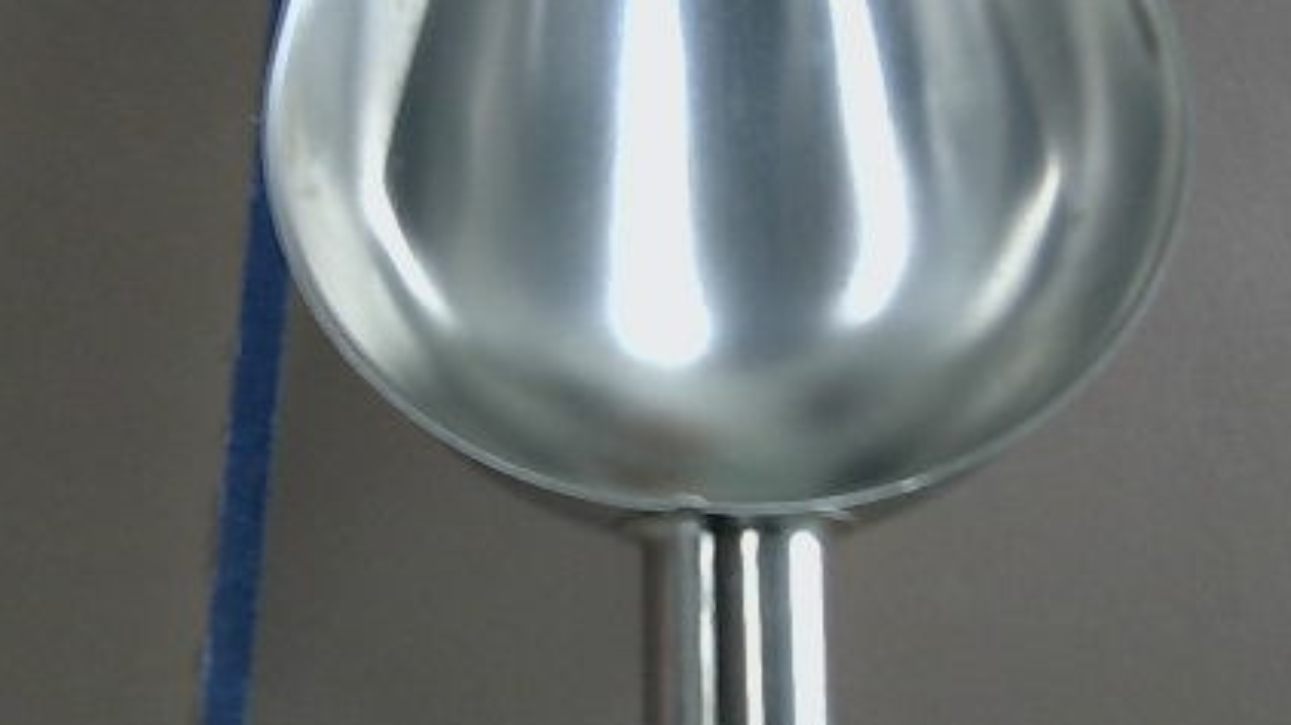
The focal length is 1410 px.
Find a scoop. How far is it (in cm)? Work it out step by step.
Pixel: (726, 123)
Edges: (313, 305), (1139, 305)
Apparent size = 1139 − 313 = 826 px
Actual size ≈ 9.1 cm
Distance from the camera = focal length × actual size / apparent size = 1410 × 9.1 / 826 = 15.5 cm
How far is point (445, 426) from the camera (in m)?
0.151
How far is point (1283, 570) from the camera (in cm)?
32.6
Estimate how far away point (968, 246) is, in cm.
15.8
